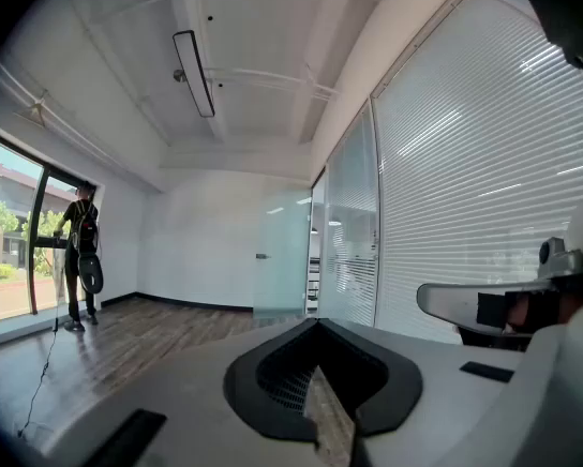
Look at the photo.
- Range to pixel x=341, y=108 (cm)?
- roughly 156.5 cm
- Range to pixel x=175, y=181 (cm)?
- roughly 268.5 cm
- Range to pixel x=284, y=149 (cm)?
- roughly 305.7 cm
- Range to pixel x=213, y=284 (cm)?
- roughly 262.1 cm
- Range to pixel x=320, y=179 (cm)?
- roughly 253.9 cm
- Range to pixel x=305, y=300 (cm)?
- roughly 267.0 cm
